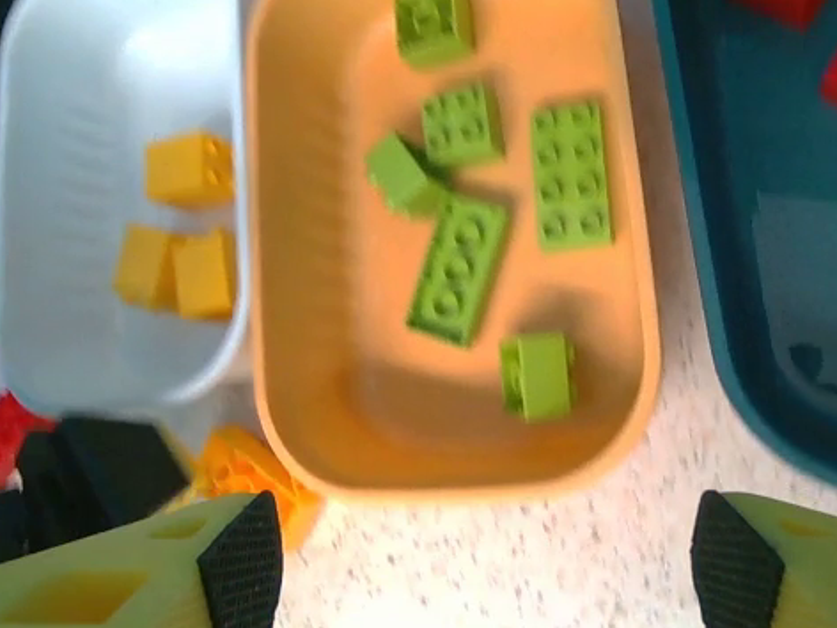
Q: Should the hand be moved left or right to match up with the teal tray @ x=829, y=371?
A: Easy: right.
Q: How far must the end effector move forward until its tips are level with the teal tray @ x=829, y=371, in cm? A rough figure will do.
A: 15 centimetres.
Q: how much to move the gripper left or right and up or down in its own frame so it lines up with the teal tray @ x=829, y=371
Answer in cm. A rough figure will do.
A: It's 13 centimetres right and 8 centimetres down.
